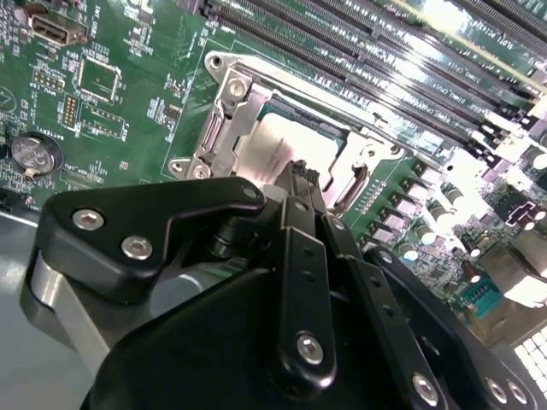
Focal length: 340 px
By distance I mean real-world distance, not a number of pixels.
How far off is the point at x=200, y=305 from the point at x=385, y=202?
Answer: 137 millimeters
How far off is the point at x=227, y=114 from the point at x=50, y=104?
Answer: 84 millimeters
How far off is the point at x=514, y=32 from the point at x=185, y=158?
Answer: 154 millimeters
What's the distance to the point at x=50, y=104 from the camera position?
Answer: 157 millimeters
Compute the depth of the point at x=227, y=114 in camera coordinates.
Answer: 156 millimeters
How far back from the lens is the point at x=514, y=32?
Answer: 137 millimeters
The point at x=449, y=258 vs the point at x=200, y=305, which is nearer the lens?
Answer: The point at x=200, y=305
